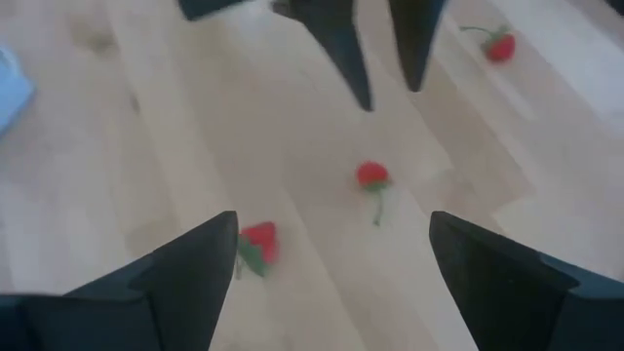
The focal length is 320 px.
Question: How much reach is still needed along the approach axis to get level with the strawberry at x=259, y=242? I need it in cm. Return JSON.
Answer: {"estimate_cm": 10.3}

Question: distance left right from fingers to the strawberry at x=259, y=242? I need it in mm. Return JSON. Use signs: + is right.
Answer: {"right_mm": -49}

